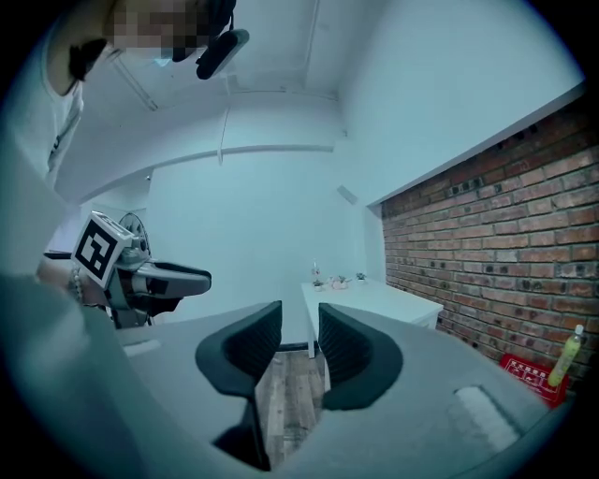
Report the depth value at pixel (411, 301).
Estimated at 0.564 m.
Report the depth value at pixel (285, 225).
Estimated at 1.280 m.
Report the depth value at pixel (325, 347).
Estimated at 0.090 m.
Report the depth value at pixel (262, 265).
Estimated at 1.229 m.
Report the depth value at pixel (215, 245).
Estimated at 1.205 m.
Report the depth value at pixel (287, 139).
Estimated at 1.309 m.
